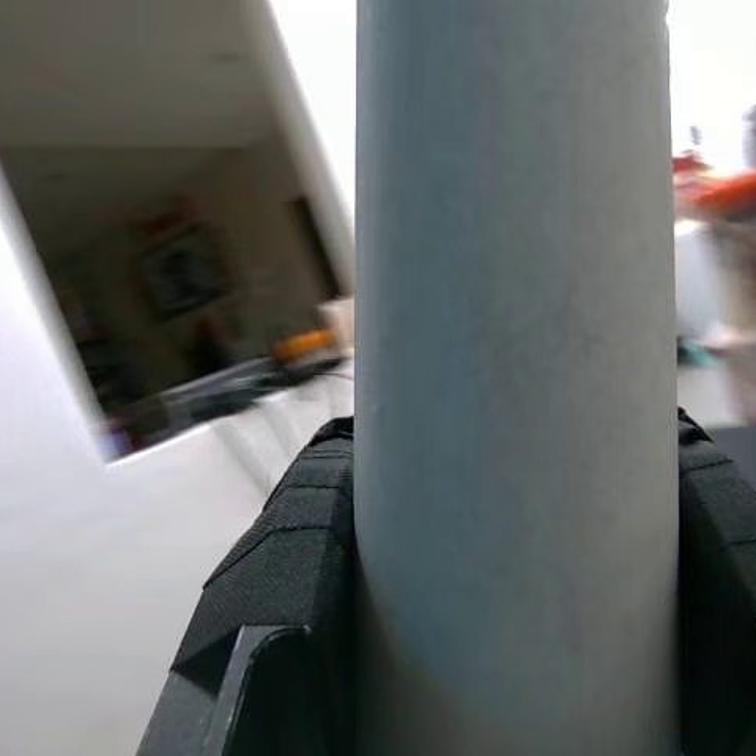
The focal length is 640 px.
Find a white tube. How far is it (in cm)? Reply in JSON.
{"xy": [518, 468], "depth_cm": 5.9}
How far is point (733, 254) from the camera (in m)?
0.94
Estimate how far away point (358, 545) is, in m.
0.07
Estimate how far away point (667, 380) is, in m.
0.07
